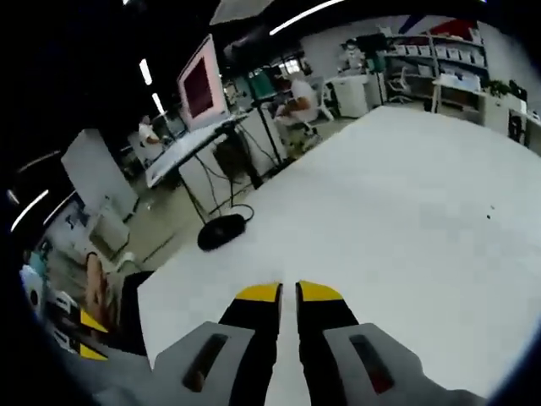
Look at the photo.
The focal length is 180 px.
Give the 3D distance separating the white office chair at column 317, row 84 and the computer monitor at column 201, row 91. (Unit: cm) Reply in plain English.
I'd say 213.9 centimeters.
